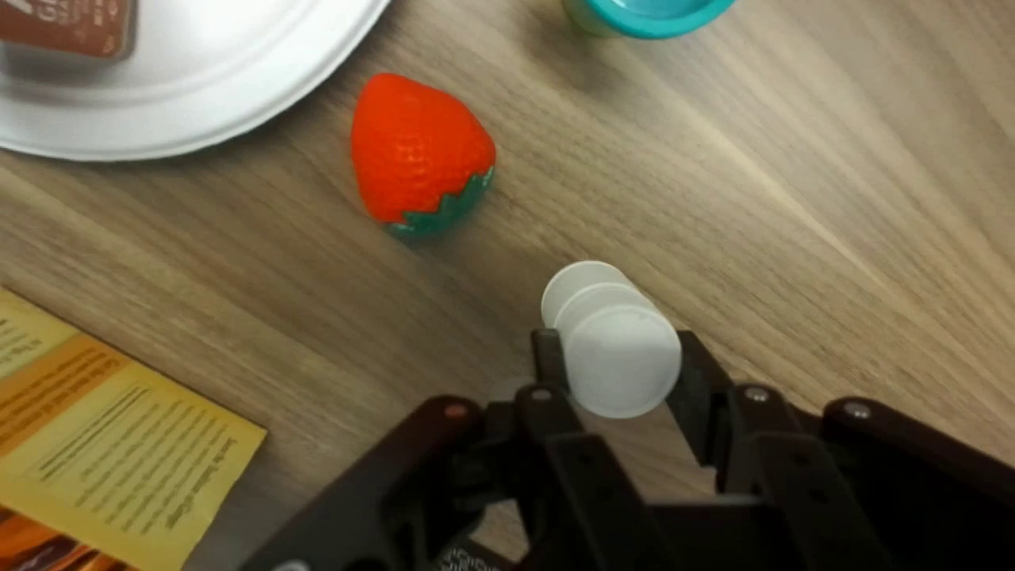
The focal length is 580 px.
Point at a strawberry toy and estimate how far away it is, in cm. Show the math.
Location: (420, 147)
Edge pixels: (350, 137), (486, 190)
Size in the image = √((486 - 350)² + (190 - 137)²) = 146 px
Physical size ≈ 4.3 cm
Depth = focal length · physical size / size in the image = 580 · 4.3 / 146 = 17.1 cm
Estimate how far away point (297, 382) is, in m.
0.230
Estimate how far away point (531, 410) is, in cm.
12.0
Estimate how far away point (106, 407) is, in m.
0.192
